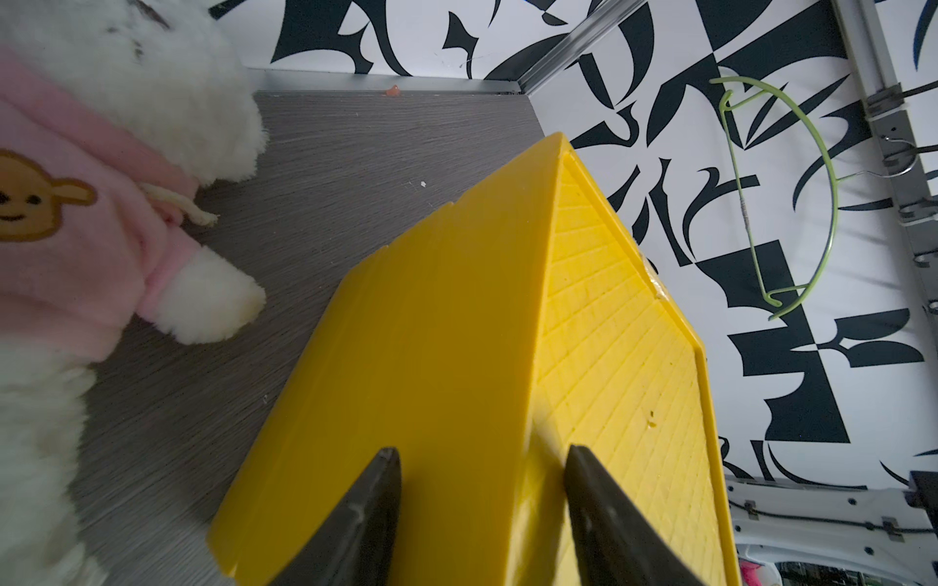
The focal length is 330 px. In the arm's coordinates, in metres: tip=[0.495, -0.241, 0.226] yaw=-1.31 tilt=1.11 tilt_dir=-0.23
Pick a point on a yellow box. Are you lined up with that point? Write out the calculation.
Yellow box: at (503, 340)
Going straight down, the gripper lands at: (478, 466)
Gap right in the picture ≈ 0.001 m
Gap up in the picture ≈ 0.033 m
Picture right, in the arm's axes = (cos(yaw), sin(yaw)) = (cos(-1.31), sin(-1.31)) = (0.258, -0.966)
Picture up, in the arm's axes = (-sin(yaw), cos(yaw)) = (0.966, 0.258)
Move = gap right × picture right + gap up × picture up = 0.001 × (0.258, -0.966) + 0.033 × (0.966, 0.258) = (0.032, 0.008) m
Target = tip + move = (0.495, -0.241) + (0.032, 0.008) = (0.527, -0.233) m
Distance to move = √(0.032² + 0.008²) = 0.033 m
Lined up (within 0.02 m)? 0.033 ≥ 0.02, so no
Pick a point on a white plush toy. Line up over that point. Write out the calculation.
White plush toy: at (132, 118)
Going straight down, the gripper lands at: (478, 466)
Gap right in the picture ≈ -0.116 m
Gap up in the picture ≈ 0.129 m
Picture right, in the arm's axes = (cos(yaw), sin(yaw)) = (cos(-1.31), sin(-1.31)) = (0.258, -0.966)
Picture up, in the arm's axes = (-sin(yaw), cos(yaw)) = (0.966, 0.258)
Move = gap right × picture right + gap up × picture up = -0.116 × (0.258, -0.966) + 0.129 × (0.966, 0.258) = (0.095, 0.145) m
Target = tip + move = (0.495, -0.241) + (0.095, 0.145) = (0.590, -0.096) m
Distance to move = √(0.095² + 0.145²) = 0.173 m
Lined up to begin with (within 0.02 m)? 0.173 ≥ 0.02, so no
